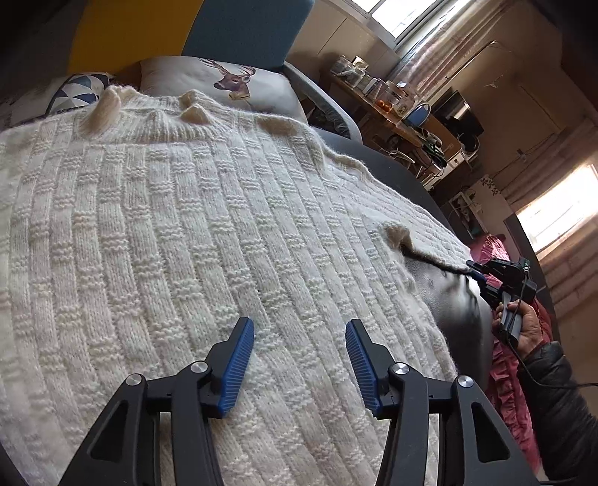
- What distance is the white sweater at (194, 231) from the camera at? A rough figure will do. Spell it out.
- One hundred thirty millimetres.
- Please determine whether point (446, 172) is closer to the camera than the deer pillow at (224, 80).
- Nope.
- Tell me if point (357, 109) is farther away than point (245, 262).
- Yep.
